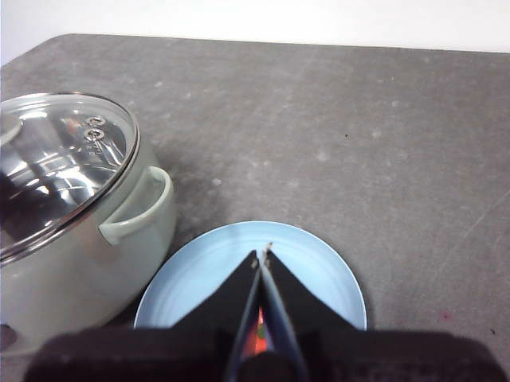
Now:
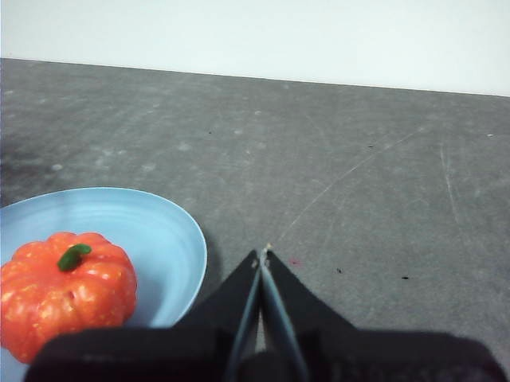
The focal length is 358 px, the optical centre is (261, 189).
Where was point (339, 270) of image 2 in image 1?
[492, 331]
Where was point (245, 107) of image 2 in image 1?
[381, 96]
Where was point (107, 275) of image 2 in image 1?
hidden
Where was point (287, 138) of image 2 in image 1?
[431, 142]
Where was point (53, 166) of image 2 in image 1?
[213, 181]
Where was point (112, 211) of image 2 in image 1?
[273, 242]
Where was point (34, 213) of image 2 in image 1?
[213, 243]
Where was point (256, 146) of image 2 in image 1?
[396, 155]
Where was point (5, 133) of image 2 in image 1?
[166, 138]
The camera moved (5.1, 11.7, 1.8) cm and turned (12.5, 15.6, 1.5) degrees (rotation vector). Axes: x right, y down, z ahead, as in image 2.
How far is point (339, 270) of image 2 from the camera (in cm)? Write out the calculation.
In image 1: (492, 331)
Lens distortion: small
Corrected for the turn = (492, 331) rotated by (-12.5, -15.6, -1.5) degrees = (393, 400)
Disparity in y = 400 − 270 = 130 px
Pixels from centre = 400 − 189 = 211 px
Depth = (focal length × move down − pixels from centre × move ahead) ÷ disparity = (358 × 11.7 − 211 × 1.8) ÷ 130 = (4188.6 − 379.8) ÷ 130 = 3808.8 ÷ 130 = 29.3 cm
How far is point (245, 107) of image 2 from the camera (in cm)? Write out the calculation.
In image 1: (381, 96)
Lens distortion: small
Corrected for the turn = (381, 96) rotated by (-12.5, -15.6, -1.5) degrees = (276, 177)
Disparity in y = 177 − 107 = 70 px
Pixels from centre = 177 − 189 = -12 px
Depth = (focal length × move down − pixels from centre × move ahead) ÷ disparity = (358 × 11.7 − (-12) × 1.8) ÷ 70 = (4188.6 − (-21.6)) ÷ 70 = 4210.2 ÷ 70 = 60.1 cm
